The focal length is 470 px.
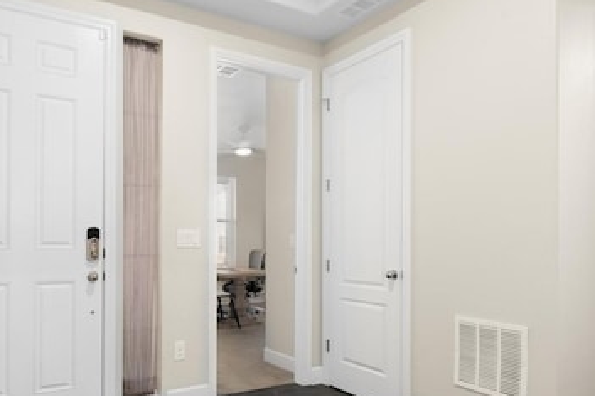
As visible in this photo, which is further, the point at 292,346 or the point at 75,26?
the point at 292,346

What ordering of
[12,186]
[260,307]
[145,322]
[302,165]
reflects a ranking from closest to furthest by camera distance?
[12,186] < [145,322] < [302,165] < [260,307]

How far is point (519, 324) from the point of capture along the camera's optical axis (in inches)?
105

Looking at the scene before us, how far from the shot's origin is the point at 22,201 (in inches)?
102

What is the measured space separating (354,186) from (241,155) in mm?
5609

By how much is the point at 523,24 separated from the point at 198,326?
2.69m

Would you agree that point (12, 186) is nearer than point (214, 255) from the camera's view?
Yes

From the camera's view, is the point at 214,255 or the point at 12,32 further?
the point at 214,255

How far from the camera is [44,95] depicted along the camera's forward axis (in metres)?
2.73

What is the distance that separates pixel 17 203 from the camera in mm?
2574

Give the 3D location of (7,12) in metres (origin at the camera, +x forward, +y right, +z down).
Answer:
(2.65, -1.73, -1.10)

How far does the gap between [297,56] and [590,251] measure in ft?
8.15

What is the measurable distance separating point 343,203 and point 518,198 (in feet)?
4.57

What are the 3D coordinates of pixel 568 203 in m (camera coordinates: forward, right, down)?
(2.63, 1.36, 0.04)

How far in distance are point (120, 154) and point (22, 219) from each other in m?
0.74

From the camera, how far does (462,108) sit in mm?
3040

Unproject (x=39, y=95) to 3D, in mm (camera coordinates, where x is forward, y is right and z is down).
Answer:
(2706, -1573, -623)

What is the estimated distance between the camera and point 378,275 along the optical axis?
11.5 ft

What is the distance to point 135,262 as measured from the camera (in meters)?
3.06

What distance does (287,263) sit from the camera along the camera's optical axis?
427cm

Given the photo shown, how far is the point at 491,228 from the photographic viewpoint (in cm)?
284

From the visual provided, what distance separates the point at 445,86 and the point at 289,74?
1321 mm

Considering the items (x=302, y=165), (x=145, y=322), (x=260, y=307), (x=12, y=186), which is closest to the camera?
(x=12, y=186)
